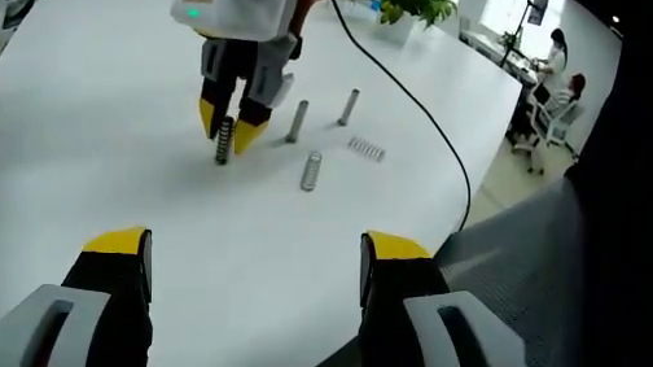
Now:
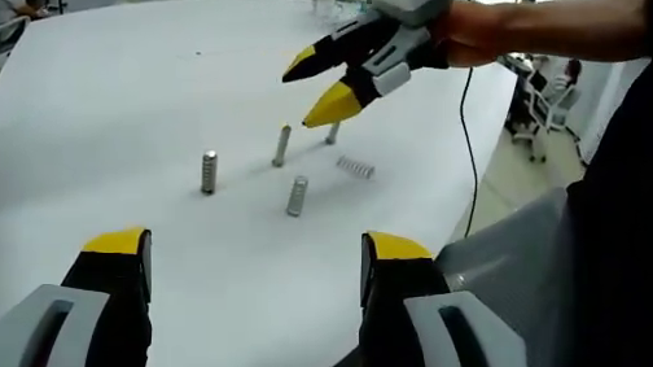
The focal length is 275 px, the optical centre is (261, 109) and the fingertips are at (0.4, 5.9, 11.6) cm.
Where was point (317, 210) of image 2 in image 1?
[329, 188]
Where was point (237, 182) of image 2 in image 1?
[250, 155]
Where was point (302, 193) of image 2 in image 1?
[316, 169]
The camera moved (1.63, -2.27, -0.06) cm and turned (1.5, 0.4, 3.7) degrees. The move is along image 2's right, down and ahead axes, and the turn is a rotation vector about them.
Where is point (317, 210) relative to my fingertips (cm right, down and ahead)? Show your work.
Same point in image 1: (329, 188)
Lens distortion: too large to triangulate
Depth ~ 29.3 cm
Right of the camera ~ 6.4 cm
Down from the camera ~ 11.5 cm
From the fingertips = (right, down, depth) - fingertips = (6.4, 11.5, 29.3) - (0.4, 5.9, 11.6) = (6.0, 5.6, 17.7) cm
Would the fingertips close on that exact spot? no
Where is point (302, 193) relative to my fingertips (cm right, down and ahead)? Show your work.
Same point in image 1: (316, 169)
Lens distortion: too large to triangulate
Depth ~ 30.1 cm
Right of the camera ~ 4.7 cm
Down from the camera ~ 9.6 cm
From the fingertips = (right, down, depth) - fingertips = (4.7, 9.6, 30.1) - (0.4, 5.9, 11.6) = (4.3, 3.7, 18.5) cm
Would the fingertips close on that exact spot? no
